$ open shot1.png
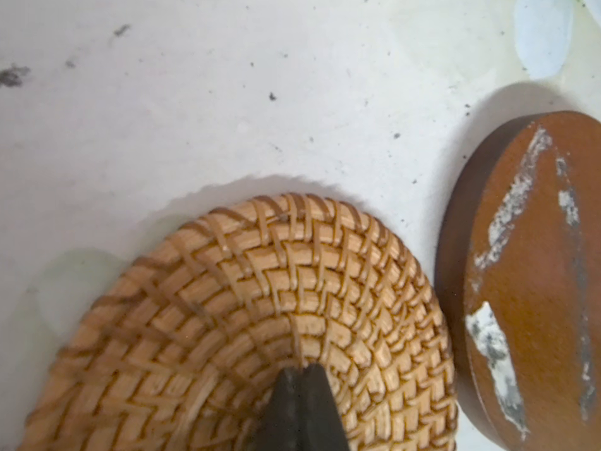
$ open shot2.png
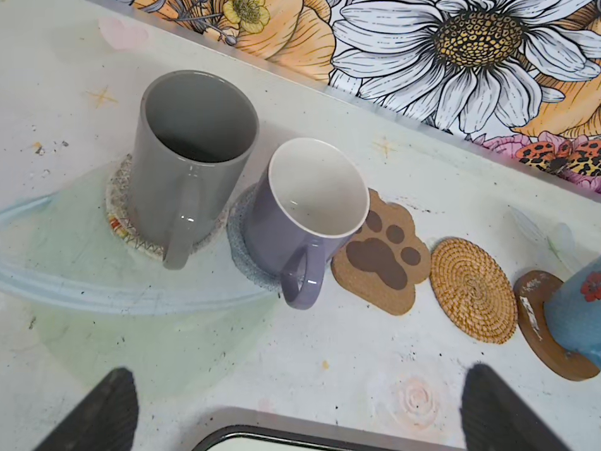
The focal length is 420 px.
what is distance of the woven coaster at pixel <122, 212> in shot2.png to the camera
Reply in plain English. Depth: 353 mm.
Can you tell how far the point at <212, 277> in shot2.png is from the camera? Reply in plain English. Looks like 367 mm.
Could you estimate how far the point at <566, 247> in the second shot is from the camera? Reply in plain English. About 581 mm.
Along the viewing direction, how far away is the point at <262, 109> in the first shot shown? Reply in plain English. Somewhere near 101 mm.
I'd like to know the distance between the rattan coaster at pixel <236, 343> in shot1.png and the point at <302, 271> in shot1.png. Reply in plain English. Somewhere around 21 mm.
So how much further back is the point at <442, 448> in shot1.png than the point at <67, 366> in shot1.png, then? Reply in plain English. It's 46 mm deeper.
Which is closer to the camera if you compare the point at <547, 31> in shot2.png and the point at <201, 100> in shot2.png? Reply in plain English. The nearer one is the point at <201, 100> in shot2.png.
